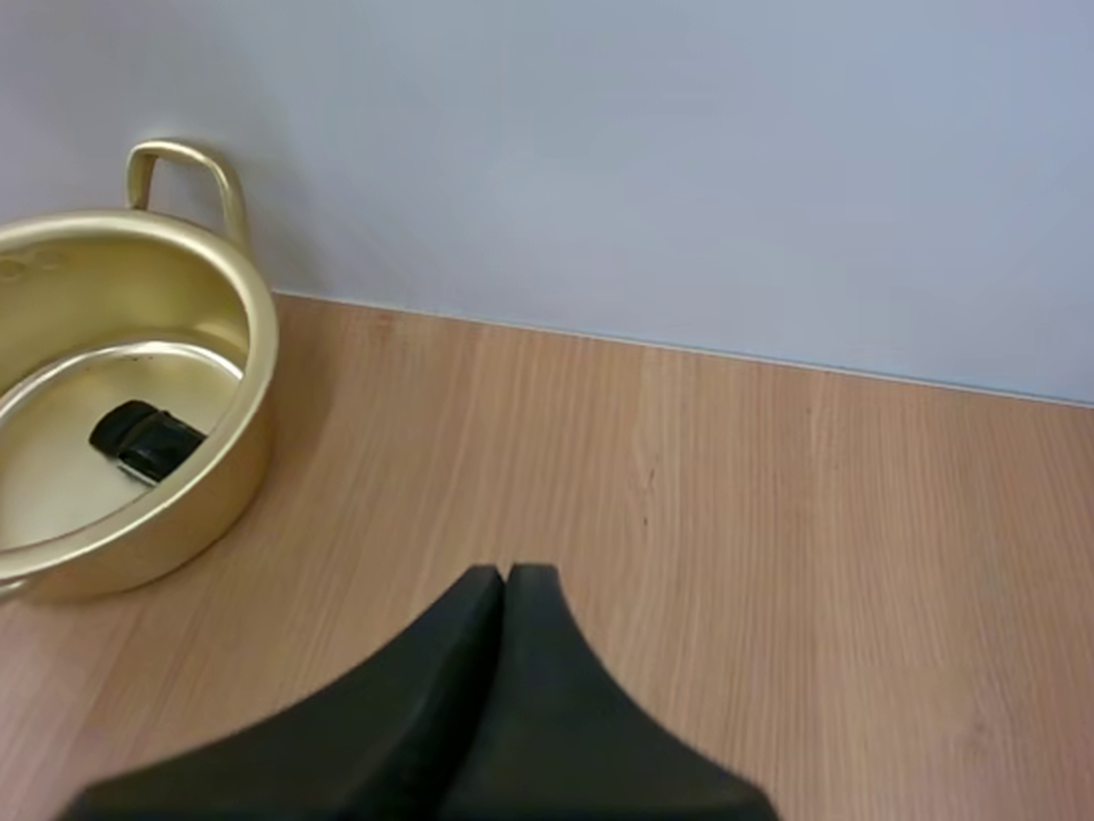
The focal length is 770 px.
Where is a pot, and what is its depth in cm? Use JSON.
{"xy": [102, 310], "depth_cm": 34.1}
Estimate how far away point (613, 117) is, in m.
0.280
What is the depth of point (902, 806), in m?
0.269
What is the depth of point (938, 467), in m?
0.351
